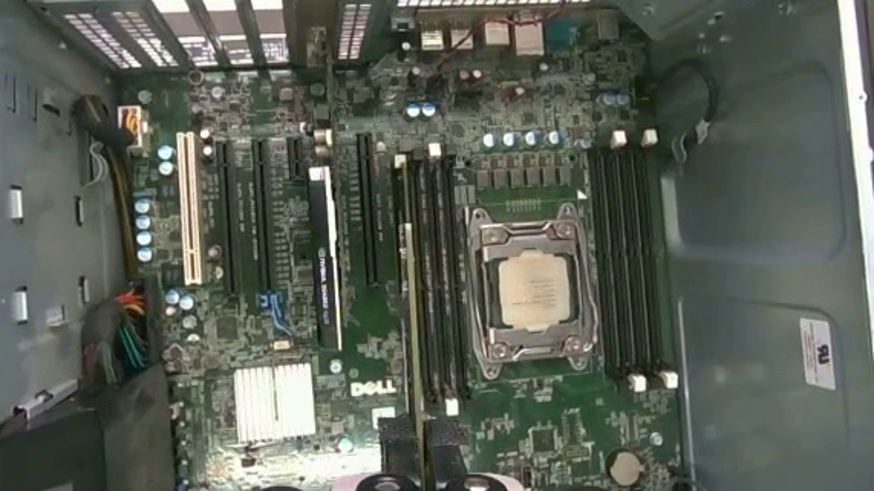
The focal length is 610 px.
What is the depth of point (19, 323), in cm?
22.3
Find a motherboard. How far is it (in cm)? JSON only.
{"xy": [369, 239], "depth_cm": 35.3}
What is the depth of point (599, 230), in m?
0.377
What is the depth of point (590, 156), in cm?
37.7
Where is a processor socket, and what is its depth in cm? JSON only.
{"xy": [531, 303], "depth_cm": 36.4}
